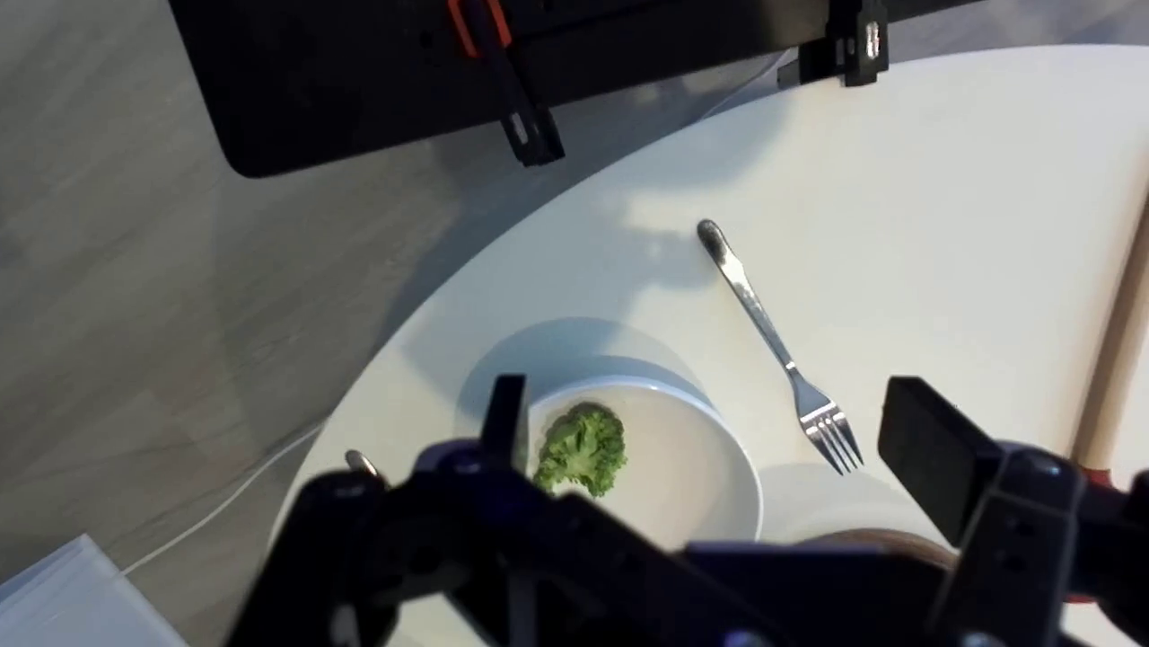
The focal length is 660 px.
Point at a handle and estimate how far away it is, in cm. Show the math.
Pixel: (712, 236)
Opposite edges: (701, 221), (797, 374)
Span in the image = √((797 − 701)² + (374 − 221)²) = 181 px
Real span ≈ 12.2 cm
Distance = focal length × real span / span in the image = 660 × 12.2 / 181 = 44.5 cm
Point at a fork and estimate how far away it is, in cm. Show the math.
Pixel: (823, 423)
Opposite edges: (698, 236), (854, 469)
Span in the image = √((854 − 698)² + (469 − 236)²) = 280 px
Real span ≈ 19.7 cm
Distance = focal length × real span / span in the image = 660 × 19.7 / 280 = 46.4 cm
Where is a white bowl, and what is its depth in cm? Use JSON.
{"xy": [684, 497], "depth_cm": 46.3}
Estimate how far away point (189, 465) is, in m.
1.34
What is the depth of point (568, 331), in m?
0.45
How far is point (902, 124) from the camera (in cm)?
39.7
